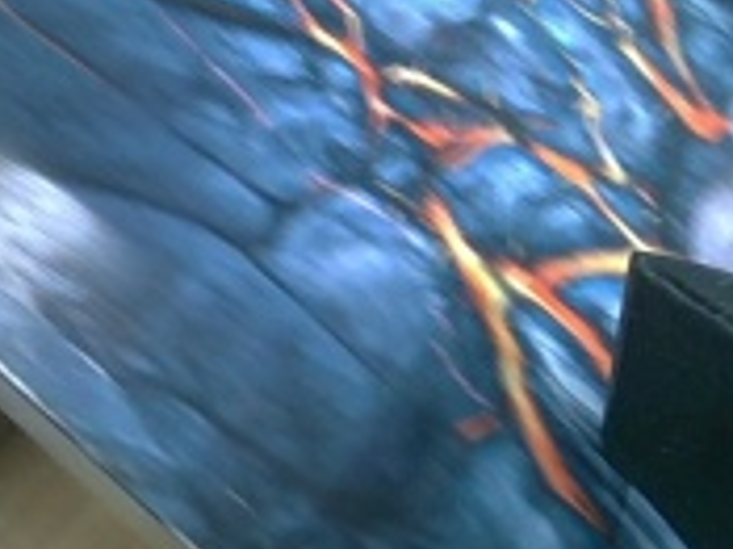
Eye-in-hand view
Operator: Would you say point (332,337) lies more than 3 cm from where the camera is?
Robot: yes
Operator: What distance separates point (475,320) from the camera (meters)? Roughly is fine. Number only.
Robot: 0.09
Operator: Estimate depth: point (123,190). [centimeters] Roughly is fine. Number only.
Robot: 8
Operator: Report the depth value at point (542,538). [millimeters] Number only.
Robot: 84
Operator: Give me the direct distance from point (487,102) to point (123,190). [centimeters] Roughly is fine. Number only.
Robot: 5
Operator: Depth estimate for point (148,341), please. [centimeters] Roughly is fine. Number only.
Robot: 7
